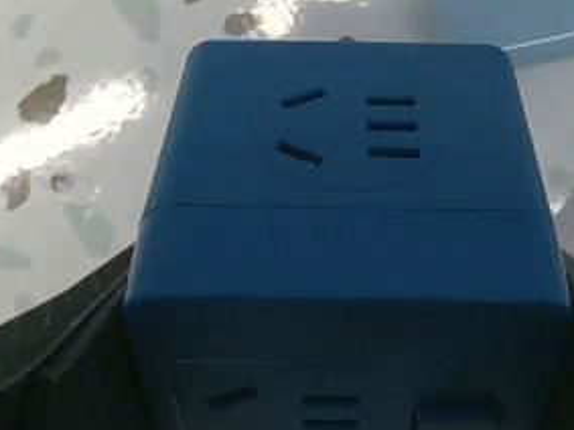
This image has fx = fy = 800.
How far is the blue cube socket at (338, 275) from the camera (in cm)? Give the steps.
True size: about 5.6 cm
Opposite edges: (131, 273), (565, 279)
Apparent size = sqrt((565 - 131)^2 + (279 - 273)^2) = 434 px
Distance = focal length * true size / apparent size = 800 * 5.6 / 434 = 10.3 cm
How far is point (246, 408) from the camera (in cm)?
11.1
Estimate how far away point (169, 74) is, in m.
0.233
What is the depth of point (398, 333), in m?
0.101
